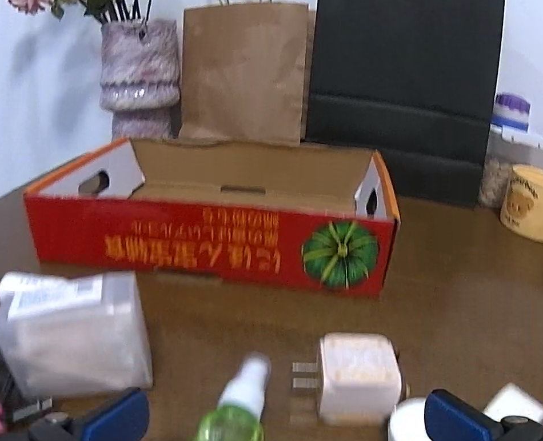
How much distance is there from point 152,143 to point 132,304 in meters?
0.381

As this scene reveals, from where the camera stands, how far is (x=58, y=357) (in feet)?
0.674

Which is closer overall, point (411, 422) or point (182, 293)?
point (411, 422)

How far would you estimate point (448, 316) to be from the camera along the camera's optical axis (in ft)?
1.037

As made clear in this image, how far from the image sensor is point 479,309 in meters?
0.327

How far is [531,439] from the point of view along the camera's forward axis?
0.222 feet

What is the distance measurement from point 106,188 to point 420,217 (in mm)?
384

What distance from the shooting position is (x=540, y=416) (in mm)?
163

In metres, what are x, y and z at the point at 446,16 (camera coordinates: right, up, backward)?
(0.225, 0.282, -0.487)

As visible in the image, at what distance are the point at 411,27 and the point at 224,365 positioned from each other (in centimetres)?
48.4

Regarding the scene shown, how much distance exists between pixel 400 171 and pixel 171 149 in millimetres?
312

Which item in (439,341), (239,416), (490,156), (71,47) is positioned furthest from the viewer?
(71,47)

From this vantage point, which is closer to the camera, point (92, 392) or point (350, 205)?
point (92, 392)

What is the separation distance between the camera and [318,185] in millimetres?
537

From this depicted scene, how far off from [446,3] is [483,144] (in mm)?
203

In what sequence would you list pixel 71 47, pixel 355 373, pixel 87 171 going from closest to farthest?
1. pixel 355 373
2. pixel 87 171
3. pixel 71 47

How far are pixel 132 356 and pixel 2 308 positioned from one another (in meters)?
0.081

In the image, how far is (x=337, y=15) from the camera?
0.527m

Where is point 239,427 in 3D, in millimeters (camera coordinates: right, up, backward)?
(-15, -94, -178)

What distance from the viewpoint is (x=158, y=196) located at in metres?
0.535

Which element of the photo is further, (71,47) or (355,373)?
(71,47)

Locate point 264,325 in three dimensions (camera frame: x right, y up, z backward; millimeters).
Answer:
(-5, -75, -296)

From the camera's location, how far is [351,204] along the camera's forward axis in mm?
531
